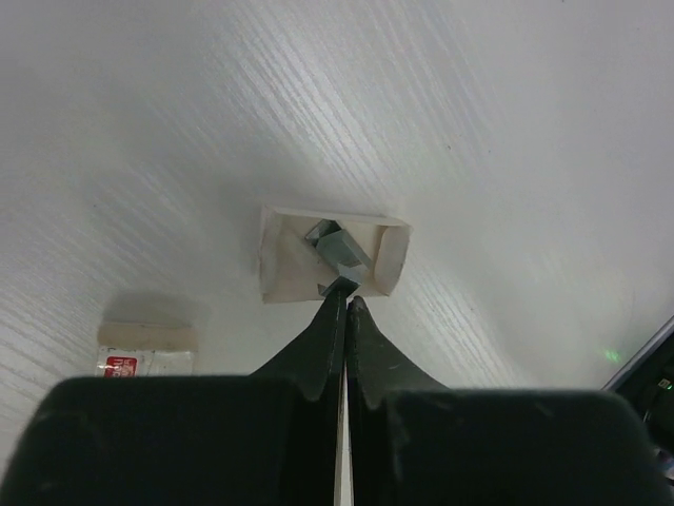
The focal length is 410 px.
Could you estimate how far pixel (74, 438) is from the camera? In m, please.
0.031
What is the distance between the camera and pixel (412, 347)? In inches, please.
7.8
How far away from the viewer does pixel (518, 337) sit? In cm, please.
22.6
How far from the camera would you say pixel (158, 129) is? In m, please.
0.126
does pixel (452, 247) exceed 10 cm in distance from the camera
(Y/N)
Y
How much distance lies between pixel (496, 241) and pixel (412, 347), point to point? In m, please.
0.065
